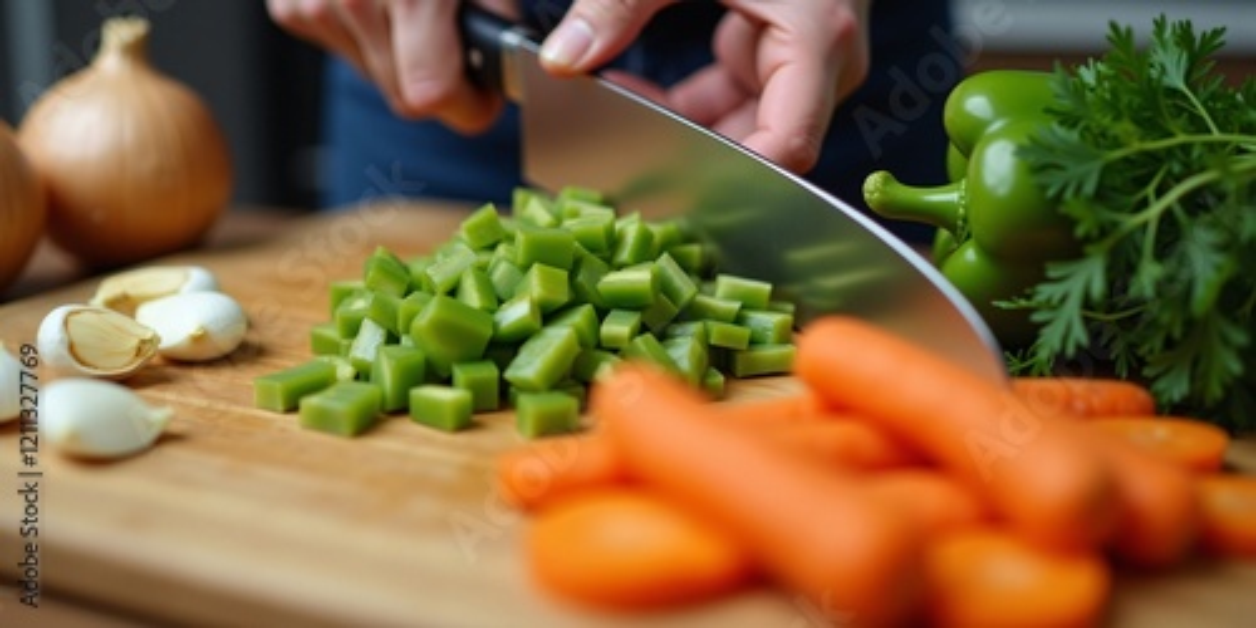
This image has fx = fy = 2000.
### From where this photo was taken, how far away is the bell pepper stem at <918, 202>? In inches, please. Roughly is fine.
25

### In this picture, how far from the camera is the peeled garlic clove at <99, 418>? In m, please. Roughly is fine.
0.55

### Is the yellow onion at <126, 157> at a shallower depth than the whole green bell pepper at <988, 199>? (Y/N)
N

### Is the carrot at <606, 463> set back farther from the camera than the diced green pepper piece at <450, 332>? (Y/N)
N

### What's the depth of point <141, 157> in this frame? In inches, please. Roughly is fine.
29

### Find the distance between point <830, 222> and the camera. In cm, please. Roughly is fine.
61

